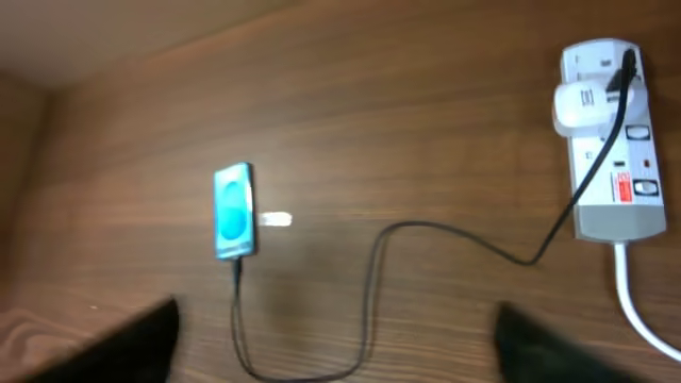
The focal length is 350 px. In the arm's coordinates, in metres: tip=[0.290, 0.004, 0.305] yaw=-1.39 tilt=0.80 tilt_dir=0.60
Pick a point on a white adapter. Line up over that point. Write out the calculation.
White adapter: at (583, 104)
Spot straight below the gripper: (452, 299)
Error right in the image ≈ 0.139 m
Error up in the image ≈ 0.174 m
Image right, in the arm's axes = (cos(yaw), sin(yaw)) = (cos(-1.39), sin(-1.39)) = (0.180, -0.984)
Image up, in the arm's axes = (-sin(yaw), cos(yaw)) = (0.984, 0.180)
Move = error right · image right + error up · image up = 0.139 · (0.180, -0.984) + 0.174 · (0.984, 0.180) = (0.196, -0.105) m
Target = tip + move = (0.290, 0.004) + (0.196, -0.105) = (0.486, -0.101) m
Distance to move = √(0.196² + (-0.105)²) = 0.222 m
Lined up to begin with (within 0.02 m)? 0.222 ≥ 0.02, so no
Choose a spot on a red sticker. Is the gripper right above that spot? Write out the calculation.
Red sticker: at (623, 190)
Spot straight below the gripper: (452, 299)
Error right in the image ≈ 0.162 m
Error up in the image ≈ 0.097 m
Image right, in the arm's axes = (cos(yaw), sin(yaw)) = (cos(-1.39), sin(-1.39)) = (0.180, -0.984)
Image up, in the arm's axes = (-sin(yaw), cos(yaw)) = (0.984, 0.180)
Move = error right · image right + error up · image up = 0.162 · (0.180, -0.984) + 0.097 · (0.984, 0.180) = (0.125, -0.142) m
Target = tip + move = (0.290, 0.004) + (0.125, -0.142) = (0.415, -0.138) m
Distance to move = √(0.125² + (-0.142)²) = 0.189 m
Lined up (within 0.02 m)? 0.189 ≥ 0.02, so no
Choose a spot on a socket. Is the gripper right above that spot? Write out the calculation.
Socket: at (595, 184)
Spot straight below the gripper: (452, 299)
Error right in the image ≈ 0.143 m
Error up in the image ≈ 0.106 m
Image right, in the arm's axes = (cos(yaw), sin(yaw)) = (cos(-1.39), sin(-1.39)) = (0.180, -0.984)
Image up, in the arm's axes = (-sin(yaw), cos(yaw)) = (0.984, 0.180)
Move = error right · image right + error up · image up = 0.143 · (0.180, -0.984) + 0.106 · (0.984, 0.180) = (0.130, -0.122) m
Target = tip + move = (0.290, 0.004) + (0.130, -0.122) = (0.420, -0.118) m
Distance to move = √(0.130² + (-0.122)²) = 0.178 m
Lined up (within 0.02 m)? 0.178 ≥ 0.02, so no
